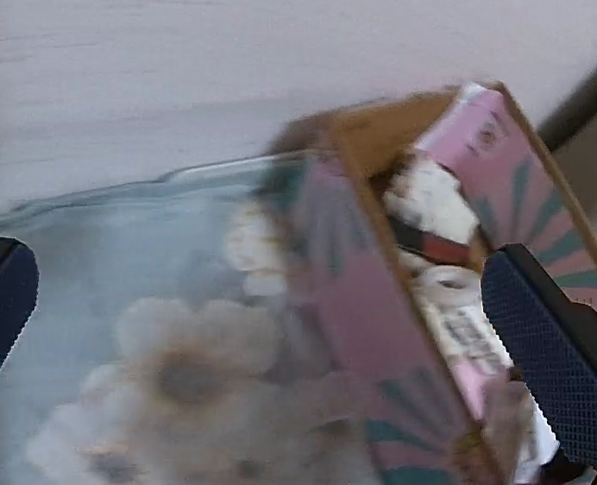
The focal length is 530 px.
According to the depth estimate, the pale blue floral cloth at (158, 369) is 367 mm from the camera.
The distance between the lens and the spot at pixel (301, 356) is 396 mm.
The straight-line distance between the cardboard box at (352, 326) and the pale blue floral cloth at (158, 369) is 140 mm.
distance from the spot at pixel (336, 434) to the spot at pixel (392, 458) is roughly 47 mm
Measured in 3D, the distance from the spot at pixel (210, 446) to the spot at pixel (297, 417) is 67 mm.
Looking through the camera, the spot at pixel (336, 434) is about 382 mm away.
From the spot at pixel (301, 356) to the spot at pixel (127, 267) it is 145 mm.
